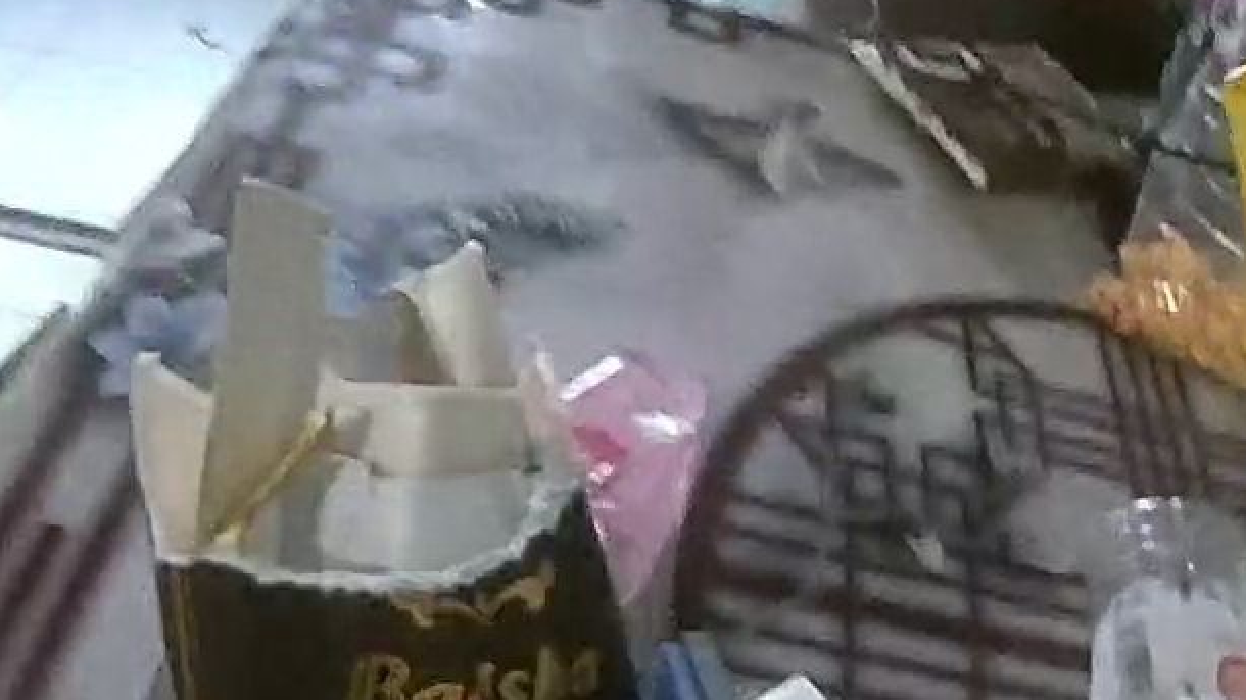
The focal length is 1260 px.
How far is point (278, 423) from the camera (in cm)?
10.3
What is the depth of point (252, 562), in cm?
9.9
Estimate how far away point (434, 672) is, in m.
0.100
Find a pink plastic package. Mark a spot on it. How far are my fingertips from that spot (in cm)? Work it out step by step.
Where the fingertips would meet: at (446, 678), depth ≈ 13.1 cm
Pink plastic package: at (632, 421), depth ≈ 40.8 cm
Forward = object depth - fingertip depth = 40.8 - 13.1 = 27.7 cm
Right of the fingertips ≈ 6.0 cm
Down from the fingertips ≈ -1.2 cm
Total distance = sqrt(forward^2 + right^2 + down^2) = sqrt(27.7^2 + 6.0^2 + (-1.2)^2) = 28.4 cm
